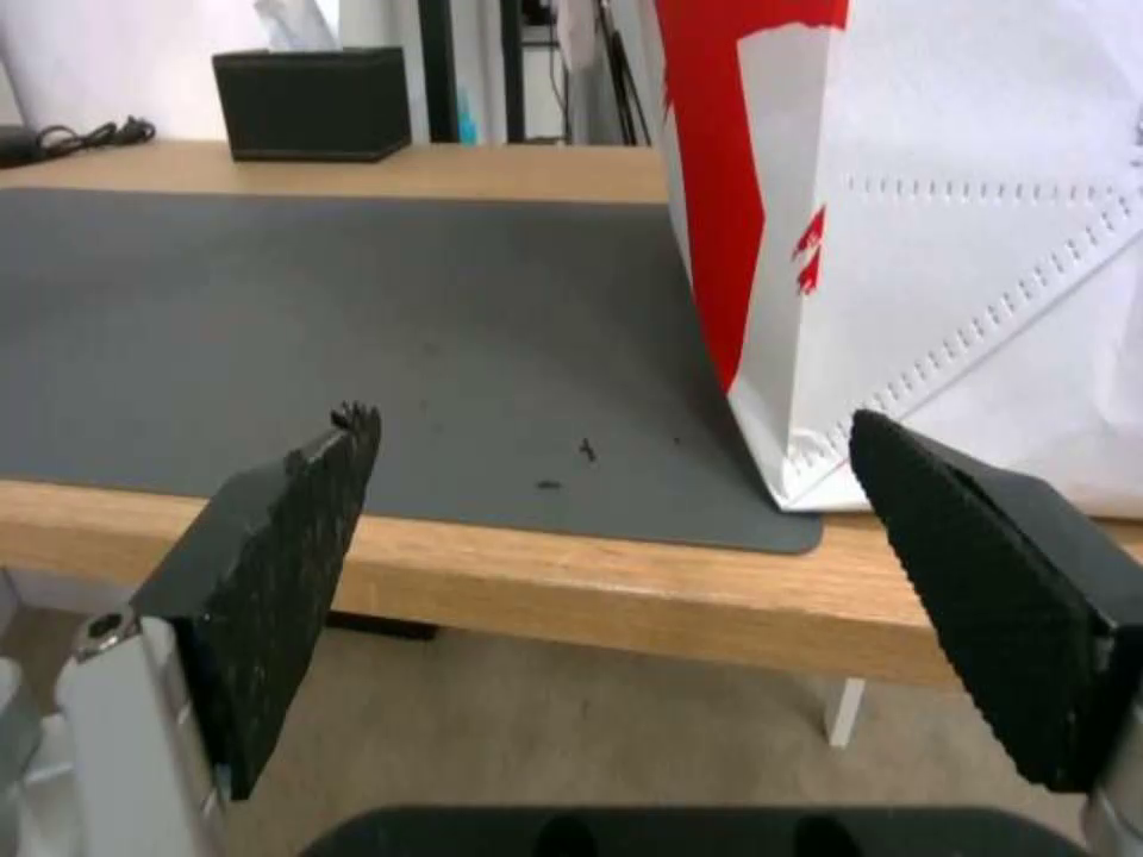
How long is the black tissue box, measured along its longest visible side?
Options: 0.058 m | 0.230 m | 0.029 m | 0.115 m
0.230 m
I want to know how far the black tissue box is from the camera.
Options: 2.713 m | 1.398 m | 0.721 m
0.721 m
